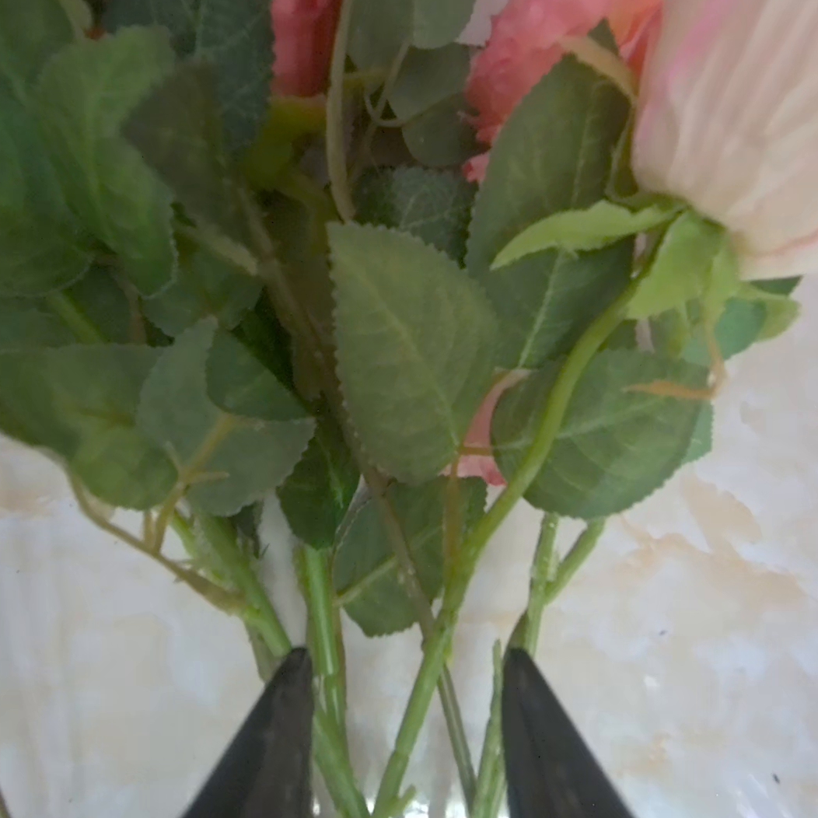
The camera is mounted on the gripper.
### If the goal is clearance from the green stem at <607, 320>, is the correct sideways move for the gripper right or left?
Left

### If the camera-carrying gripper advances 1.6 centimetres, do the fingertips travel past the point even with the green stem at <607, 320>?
No

